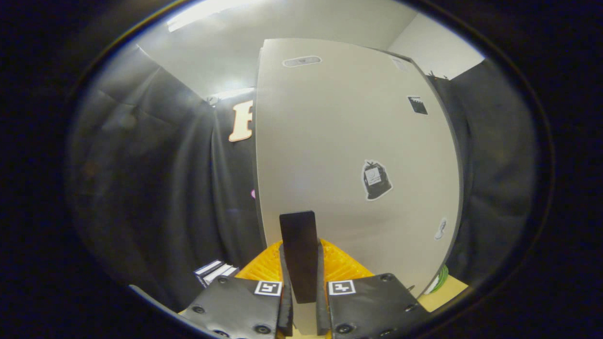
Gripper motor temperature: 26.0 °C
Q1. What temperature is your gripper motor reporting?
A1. My gripper motor is reporting 26.0 °C.

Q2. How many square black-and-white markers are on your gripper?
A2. Two

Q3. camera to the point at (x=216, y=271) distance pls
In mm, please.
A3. About 356 mm

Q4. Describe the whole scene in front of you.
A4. Your gripper, with orange fingers, is holding a dark, flat object in front of a large pale grey panel that has several stickers or magnets on it. Black cloth hangs on both sides, and a pale letter-shaped decoration is on the left. Bright lights are visible on the ceiling above.

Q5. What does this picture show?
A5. A wide-angle wrist view shows a gripper holding a dark rectangular object in front of a large pale panel with a few stickers on it, with black curtains around it.

